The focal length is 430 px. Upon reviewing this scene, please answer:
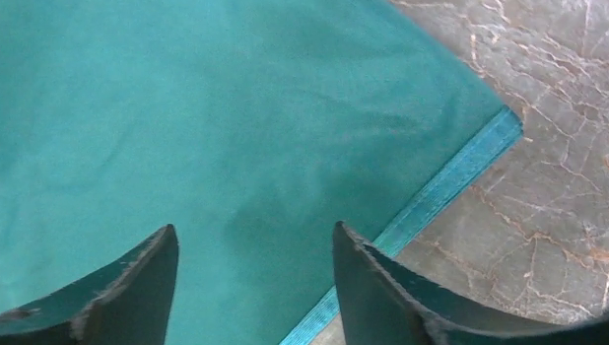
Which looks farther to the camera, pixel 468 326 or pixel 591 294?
pixel 591 294

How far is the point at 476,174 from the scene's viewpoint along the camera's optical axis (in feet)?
0.573

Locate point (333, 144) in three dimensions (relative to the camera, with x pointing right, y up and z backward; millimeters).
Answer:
(11, 11, -178)

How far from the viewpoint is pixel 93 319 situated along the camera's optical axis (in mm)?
69

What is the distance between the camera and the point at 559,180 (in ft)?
0.565

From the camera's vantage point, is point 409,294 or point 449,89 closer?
point 409,294

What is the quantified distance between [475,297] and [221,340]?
0.112m

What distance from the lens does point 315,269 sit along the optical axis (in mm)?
185

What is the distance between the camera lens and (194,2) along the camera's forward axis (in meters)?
0.176

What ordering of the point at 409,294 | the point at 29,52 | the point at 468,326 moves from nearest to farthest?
the point at 468,326
the point at 409,294
the point at 29,52

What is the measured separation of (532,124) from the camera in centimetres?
17.1

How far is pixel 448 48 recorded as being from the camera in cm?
17.1

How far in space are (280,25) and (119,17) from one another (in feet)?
0.234

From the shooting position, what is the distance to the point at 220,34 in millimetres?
177

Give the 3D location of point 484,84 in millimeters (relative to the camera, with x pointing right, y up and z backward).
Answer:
(68, 33, -171)

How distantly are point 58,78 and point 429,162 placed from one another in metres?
0.168

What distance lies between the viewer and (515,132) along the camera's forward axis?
0.563 feet

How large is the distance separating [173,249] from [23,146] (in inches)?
4.58

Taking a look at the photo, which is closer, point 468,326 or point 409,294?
point 468,326

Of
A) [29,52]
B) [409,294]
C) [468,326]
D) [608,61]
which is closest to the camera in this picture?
[468,326]

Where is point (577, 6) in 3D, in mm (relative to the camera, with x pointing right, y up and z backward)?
(97, 59, -165)

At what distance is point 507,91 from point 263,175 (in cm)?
10.0

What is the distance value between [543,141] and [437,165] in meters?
0.039
